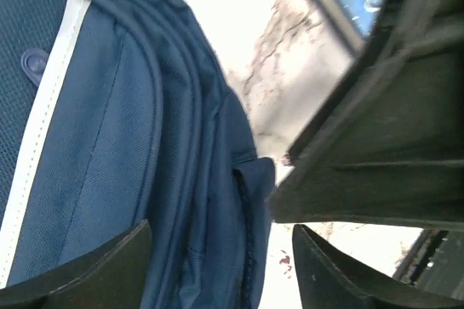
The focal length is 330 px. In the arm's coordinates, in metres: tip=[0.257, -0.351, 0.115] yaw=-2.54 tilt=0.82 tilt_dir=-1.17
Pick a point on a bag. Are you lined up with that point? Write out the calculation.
Bag: at (105, 123)
Spot straight below the gripper: (207, 215)
Offset right in the image: about -0.052 m
Offset up in the image: about 0.049 m
Image right, in the arm's axes = (cos(yaw), sin(yaw)) = (cos(-2.54), sin(-2.54)) = (-0.824, -0.566)
Image up, in the arm's axes = (-sin(yaw), cos(yaw)) = (0.566, -0.824)
Move = offset right * image right + offset up * image up = -0.052 * (-0.824, -0.566) + 0.049 * (0.566, -0.824) = (0.071, -0.011) m
New position = tip + move = (0.257, -0.351) + (0.071, -0.011) = (0.328, -0.362) m
Length of the move = sqrt(0.071^2 + (-0.011)^2) = 0.072 m
Lined up (within 0.02 m)? 0.072 >= 0.02, so no
